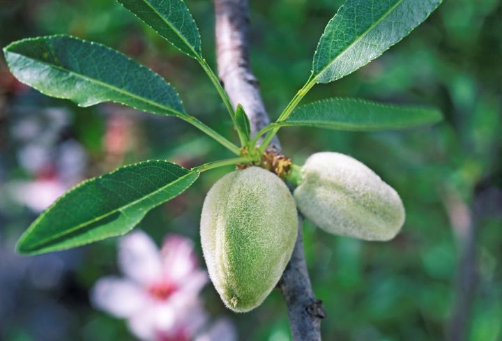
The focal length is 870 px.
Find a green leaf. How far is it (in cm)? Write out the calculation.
Pixel: (105, 206)
Opposite edges: (17, 247), (197, 170)
Apparent span = √((197 − 17)² + (247 − 170)²) = 196 px
Real span ≈ 4.3 cm
Depth = focal length × real span / apparent span = 870 × 4.3 / 196 = 19.1 cm
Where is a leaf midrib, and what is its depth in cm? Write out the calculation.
Pixel: (104, 84)
Opposite edges: (8, 51), (187, 115)
Apparent span = √((187 − 8)² + (115 − 51)²) = 190 px
Real span ≈ 4.7 cm
Depth = focal length × real span / apparent span = 870 × 4.7 / 190 = 21.5 cm
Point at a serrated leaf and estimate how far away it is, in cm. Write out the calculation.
Pixel: (90, 74)
Opposite edges: (3, 49), (180, 101)
Apparent span = √((180 − 3)² + (101 − 49)²) = 184 px
Real span ≈ 4.4 cm
Depth = focal length × real span / apparent span = 870 × 4.4 / 184 = 20.8 cm
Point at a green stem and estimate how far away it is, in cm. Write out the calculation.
Pixel: (222, 95)
Opposite edges: (201, 57), (245, 143)
Apparent span = √((245 − 201)² + (143 − 57)²) = 97 px
Real span ≈ 2.4 cm
Depth = focal length × real span / apparent span = 870 × 2.4 / 97 = 21.5 cm
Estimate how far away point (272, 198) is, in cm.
19.9
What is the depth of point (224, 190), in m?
0.203
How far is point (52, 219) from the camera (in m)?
0.187
